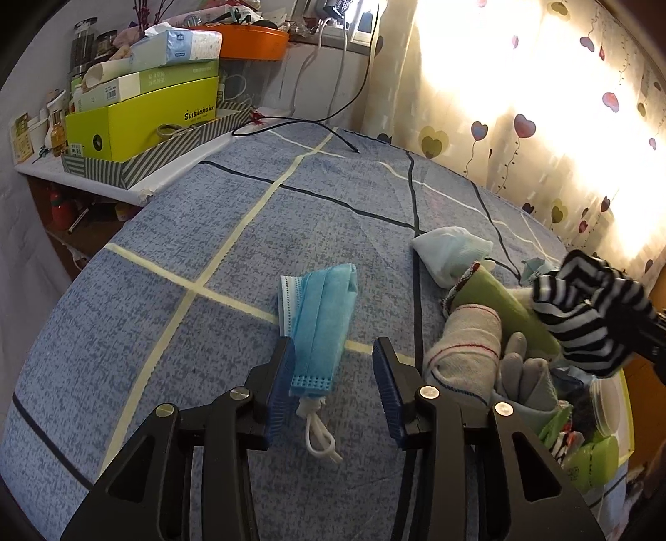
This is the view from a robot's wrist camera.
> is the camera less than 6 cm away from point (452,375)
no
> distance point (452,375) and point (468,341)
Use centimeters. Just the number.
2.5
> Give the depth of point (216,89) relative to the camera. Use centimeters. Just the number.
36.0
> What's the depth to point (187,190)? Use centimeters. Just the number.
22.4
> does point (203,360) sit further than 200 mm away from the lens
no
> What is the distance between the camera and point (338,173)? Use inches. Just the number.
12.6
